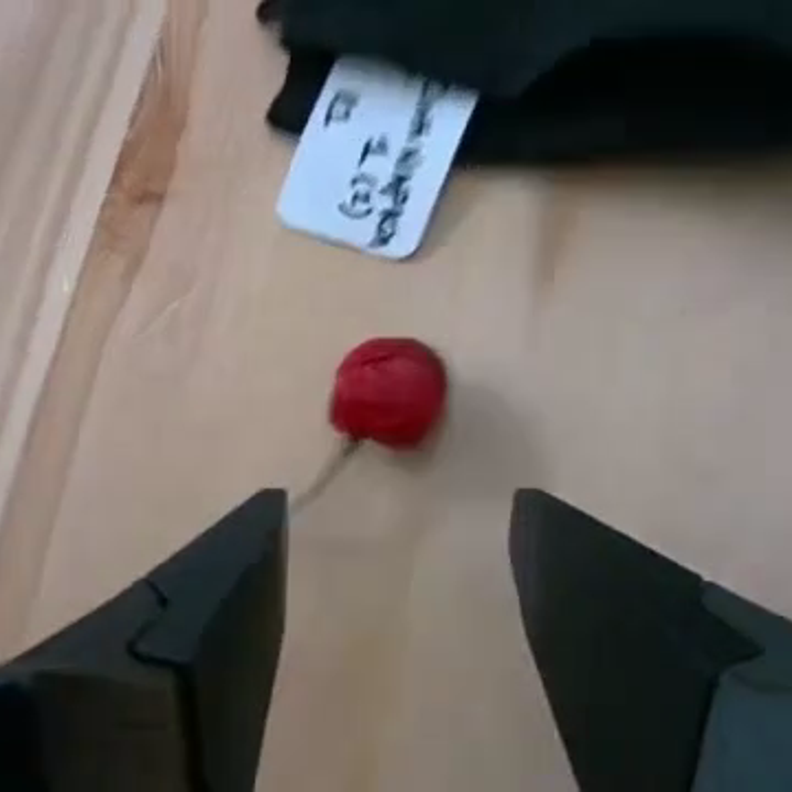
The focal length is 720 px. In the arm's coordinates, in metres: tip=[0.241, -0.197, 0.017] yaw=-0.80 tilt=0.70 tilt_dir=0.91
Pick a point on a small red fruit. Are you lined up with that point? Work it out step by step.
Small red fruit: pixel (388, 394)
Spot straight below the gripper: (419, 556)
Error right in the image: about -0.005 m
Error up in the image: about 0.027 m
Image right, in the arm's axes = (cos(yaw), sin(yaw)) = (cos(-0.80), sin(-0.80)) = (0.697, -0.717)
Image up, in the arm's axes = (-sin(yaw), cos(yaw)) = (0.717, 0.697)
Move = error right * image right + error up * image up = -0.005 * (0.697, -0.717) + 0.027 * (0.717, 0.697) = (0.016, 0.022) m
New position = tip + move = (0.241, -0.197) + (0.016, 0.022) = (0.257, -0.175) m
Length of the move = sqrt(0.016^2 + 0.022^2) = 0.027 m
Lined up (within 0.02 m)? 0.027 >= 0.02, so no
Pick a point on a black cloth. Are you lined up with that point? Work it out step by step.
Black cloth: pixel (674, 80)
Spot straight below the gripper: (419, 556)
Error right in the image: about 0.057 m
Error up in the image: about 0.093 m
Image right, in the arm's axes = (cos(yaw), sin(yaw)) = (cos(-0.80), sin(-0.80)) = (0.697, -0.717)
Image up, in the arm's axes = (-sin(yaw), cos(yaw)) = (0.717, 0.697)
Move = error right * image right + error up * image up = 0.057 * (0.697, -0.717) + 0.093 * (0.717, 0.697) = (0.106, 0.024) m
New position = tip + move = (0.241, -0.197) + (0.106, 0.024) = (0.347, -0.173) m
Length of the move = sqrt(0.106^2 + 0.024^2) = 0.109 m
Lined up (within 0.02 m)? 0.109 >= 0.02, so no
